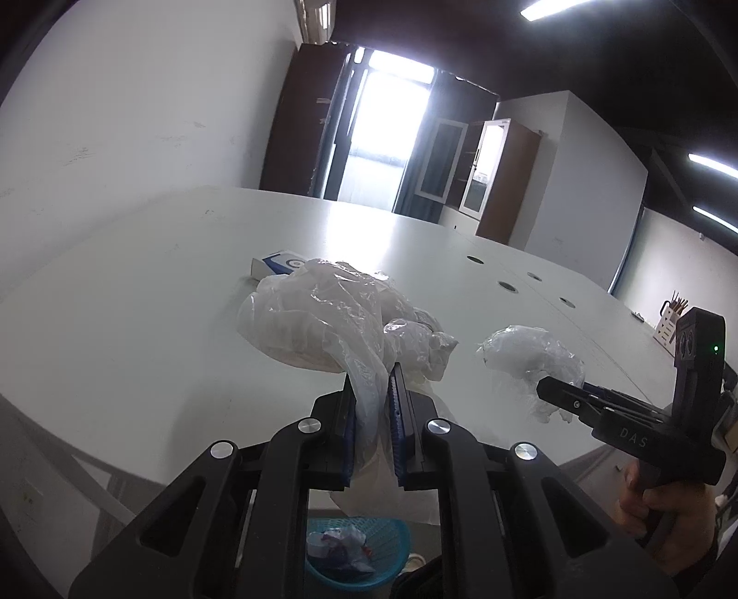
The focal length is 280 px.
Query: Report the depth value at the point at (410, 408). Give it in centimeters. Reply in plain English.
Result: Measured from the camera, the point at (410, 408) is 8.9 centimeters away.
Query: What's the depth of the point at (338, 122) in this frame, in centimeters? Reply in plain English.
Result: The point at (338, 122) lies at roughly 290.3 centimeters from the camera.
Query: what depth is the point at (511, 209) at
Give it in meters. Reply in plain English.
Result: The point at (511, 209) appears at a camera distance of 2.397 meters.
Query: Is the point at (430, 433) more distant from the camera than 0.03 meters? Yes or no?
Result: Yes
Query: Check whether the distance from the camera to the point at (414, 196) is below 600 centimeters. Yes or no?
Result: Yes
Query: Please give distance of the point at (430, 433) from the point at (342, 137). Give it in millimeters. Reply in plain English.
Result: From the point at (430, 433) to the point at (342, 137) it is 3608 millimeters.
